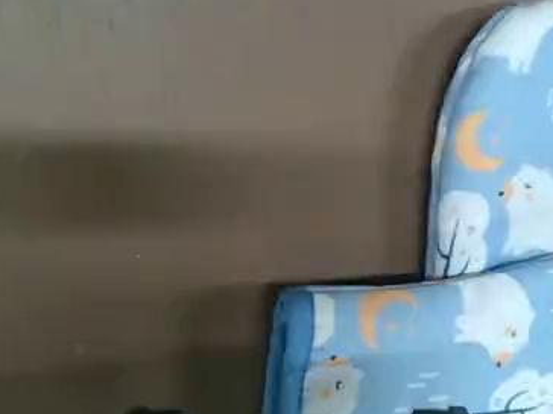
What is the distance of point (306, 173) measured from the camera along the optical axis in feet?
0.730

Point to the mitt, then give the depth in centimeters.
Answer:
[517,326], 22.5 centimeters

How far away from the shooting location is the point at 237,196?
216 mm

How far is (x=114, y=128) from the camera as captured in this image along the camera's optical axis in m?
0.199

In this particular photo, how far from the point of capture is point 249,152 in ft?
0.703

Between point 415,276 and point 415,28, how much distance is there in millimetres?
102

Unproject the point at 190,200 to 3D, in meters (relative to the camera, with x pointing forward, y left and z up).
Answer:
(0.211, 0.030, 0.002)

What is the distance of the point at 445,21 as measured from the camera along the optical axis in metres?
0.228

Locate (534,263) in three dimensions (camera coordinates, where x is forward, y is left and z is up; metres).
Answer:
(0.238, -0.109, -0.024)

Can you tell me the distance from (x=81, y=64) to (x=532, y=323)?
0.628ft

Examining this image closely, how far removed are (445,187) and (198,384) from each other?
0.402 feet

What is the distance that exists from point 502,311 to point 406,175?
0.218 feet

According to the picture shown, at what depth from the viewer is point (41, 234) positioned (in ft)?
0.651

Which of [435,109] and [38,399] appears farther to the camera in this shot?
[435,109]

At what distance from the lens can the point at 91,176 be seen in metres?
0.200

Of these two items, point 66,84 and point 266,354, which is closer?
point 66,84

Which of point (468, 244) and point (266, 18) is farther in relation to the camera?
point (468, 244)

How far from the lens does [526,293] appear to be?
0.226 meters
